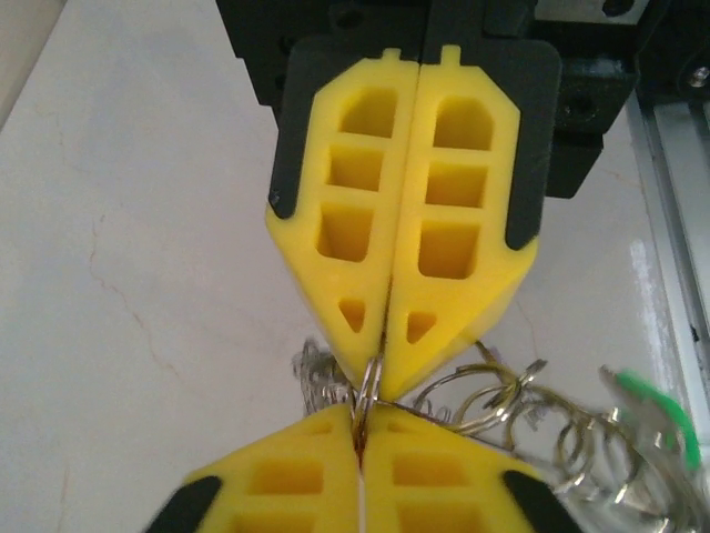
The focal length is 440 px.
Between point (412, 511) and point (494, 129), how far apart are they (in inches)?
2.52

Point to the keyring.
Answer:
(367, 389)

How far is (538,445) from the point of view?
0.829 feet

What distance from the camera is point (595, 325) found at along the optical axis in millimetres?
270

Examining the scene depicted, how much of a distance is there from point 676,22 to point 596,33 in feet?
1.032

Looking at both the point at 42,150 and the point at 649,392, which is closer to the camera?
the point at 649,392

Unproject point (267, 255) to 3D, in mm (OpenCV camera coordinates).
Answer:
(-72, -8, 361)

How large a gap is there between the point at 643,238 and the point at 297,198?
28.3 centimetres

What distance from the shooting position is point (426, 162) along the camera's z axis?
80 mm

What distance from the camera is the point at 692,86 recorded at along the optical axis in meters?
0.307

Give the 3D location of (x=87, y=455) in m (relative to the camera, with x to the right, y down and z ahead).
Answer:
(-0.207, 0.146, 0.333)

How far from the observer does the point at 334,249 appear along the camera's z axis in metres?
0.091

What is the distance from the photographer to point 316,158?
0.272ft

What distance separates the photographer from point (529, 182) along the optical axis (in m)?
0.077

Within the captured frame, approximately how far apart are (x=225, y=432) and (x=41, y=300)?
249 millimetres

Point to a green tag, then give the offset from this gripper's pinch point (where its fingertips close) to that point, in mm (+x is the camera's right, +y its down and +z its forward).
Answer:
[672,406], offset (172, 42, 143)

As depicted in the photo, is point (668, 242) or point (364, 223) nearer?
point (364, 223)

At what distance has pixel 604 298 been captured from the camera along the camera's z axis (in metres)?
0.275

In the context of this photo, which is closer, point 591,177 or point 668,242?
point 668,242
